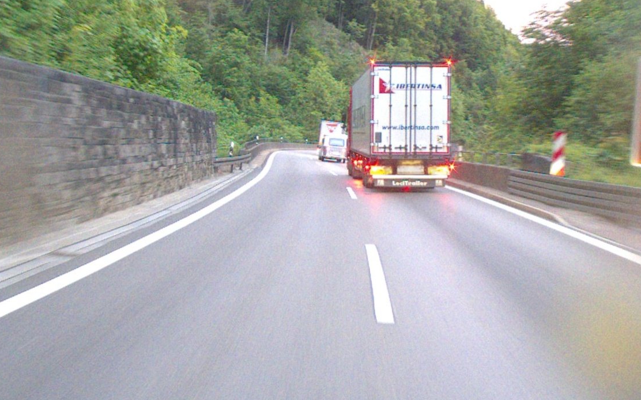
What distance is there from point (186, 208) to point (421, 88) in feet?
29.2

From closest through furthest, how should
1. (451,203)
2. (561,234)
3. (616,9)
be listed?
1. (561,234)
2. (451,203)
3. (616,9)

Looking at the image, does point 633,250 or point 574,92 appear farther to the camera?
point 574,92

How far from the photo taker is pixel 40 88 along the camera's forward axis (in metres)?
14.7

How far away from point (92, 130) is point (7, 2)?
8.53 meters

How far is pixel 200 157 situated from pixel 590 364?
2697cm

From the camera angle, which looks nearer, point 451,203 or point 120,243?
point 120,243

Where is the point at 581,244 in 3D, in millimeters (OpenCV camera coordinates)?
(4123, 682, 14553)

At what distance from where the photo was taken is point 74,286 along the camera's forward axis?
10430mm

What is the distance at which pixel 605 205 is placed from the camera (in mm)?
19065

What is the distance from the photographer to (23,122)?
14.0 m

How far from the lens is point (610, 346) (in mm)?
7195

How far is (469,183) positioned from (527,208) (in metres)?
12.6

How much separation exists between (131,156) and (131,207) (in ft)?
3.80

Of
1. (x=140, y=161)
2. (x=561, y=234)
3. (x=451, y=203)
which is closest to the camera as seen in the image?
(x=561, y=234)

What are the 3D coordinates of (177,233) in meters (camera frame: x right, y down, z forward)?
(-2.46, 0.55, 16.32)

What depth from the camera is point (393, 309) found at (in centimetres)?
889

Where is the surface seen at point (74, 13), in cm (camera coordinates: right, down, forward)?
(-697, -505, 2662)

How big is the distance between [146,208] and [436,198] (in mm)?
8613

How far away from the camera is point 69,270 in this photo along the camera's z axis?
11.8 meters

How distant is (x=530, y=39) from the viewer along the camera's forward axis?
40759 mm

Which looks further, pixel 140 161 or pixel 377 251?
pixel 140 161

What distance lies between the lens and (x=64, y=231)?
15.7 meters
